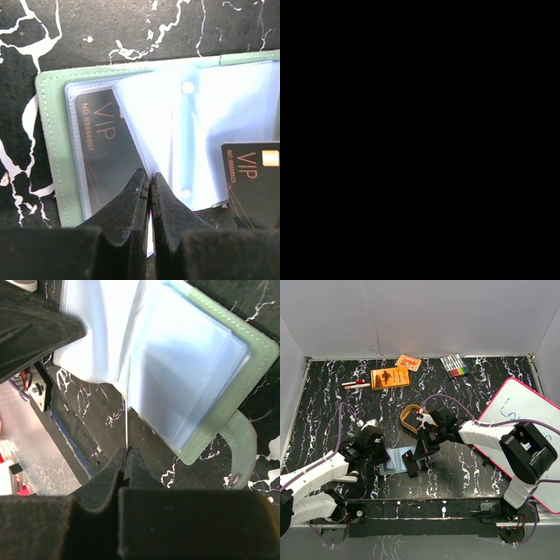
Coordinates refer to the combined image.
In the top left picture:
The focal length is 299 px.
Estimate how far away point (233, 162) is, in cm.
17.9
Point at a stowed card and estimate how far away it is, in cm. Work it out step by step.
Pixel: (101, 145)
Edge pixels: (83, 154), (135, 145)
Apparent size = sqrt((135 - 83)**2 + (154 - 145)**2) = 53 px
Actual size ~ 2.8 cm
Distance = focal length * actual size / apparent size = 299 * 2.8 / 53 = 15.8 cm
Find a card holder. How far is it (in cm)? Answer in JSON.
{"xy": [49, 110], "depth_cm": 14.6}
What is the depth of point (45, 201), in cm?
16.5
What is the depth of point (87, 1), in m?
0.138
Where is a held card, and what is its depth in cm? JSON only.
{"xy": [274, 176], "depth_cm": 17.1}
